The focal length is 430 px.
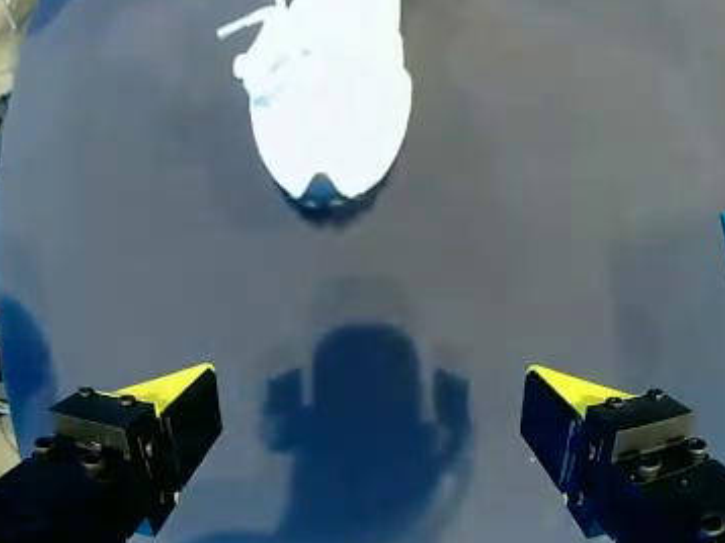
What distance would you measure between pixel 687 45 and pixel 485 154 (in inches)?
11.08

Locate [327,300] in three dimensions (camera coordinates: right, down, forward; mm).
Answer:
(-23, 19, 274)

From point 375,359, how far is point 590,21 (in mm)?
340

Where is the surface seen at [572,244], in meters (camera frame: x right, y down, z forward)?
(0.148, -0.016, 0.276)

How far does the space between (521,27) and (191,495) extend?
1.464ft

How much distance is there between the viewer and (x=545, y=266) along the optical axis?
0.901ft

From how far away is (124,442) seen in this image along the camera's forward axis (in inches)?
2.80

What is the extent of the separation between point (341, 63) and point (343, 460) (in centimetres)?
24.6

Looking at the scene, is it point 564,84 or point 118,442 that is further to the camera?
point 564,84

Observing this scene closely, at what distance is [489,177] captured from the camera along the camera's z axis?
0.921 ft

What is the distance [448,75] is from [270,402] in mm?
264

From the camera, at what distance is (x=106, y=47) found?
0.295 metres

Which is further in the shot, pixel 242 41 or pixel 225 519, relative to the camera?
pixel 242 41

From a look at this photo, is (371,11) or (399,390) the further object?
(399,390)

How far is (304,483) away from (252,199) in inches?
7.75

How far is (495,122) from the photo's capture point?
0.285 metres

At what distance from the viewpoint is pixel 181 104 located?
28.8 cm

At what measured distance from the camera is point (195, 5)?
297 millimetres

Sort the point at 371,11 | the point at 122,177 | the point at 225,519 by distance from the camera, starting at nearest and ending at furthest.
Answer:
the point at 371,11 < the point at 225,519 < the point at 122,177

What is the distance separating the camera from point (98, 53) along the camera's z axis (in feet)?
0.964

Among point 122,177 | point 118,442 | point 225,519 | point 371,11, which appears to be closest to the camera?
point 118,442

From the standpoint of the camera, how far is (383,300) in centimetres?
27.4

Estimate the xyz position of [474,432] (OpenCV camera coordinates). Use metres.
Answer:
(0.074, 0.110, 0.265)
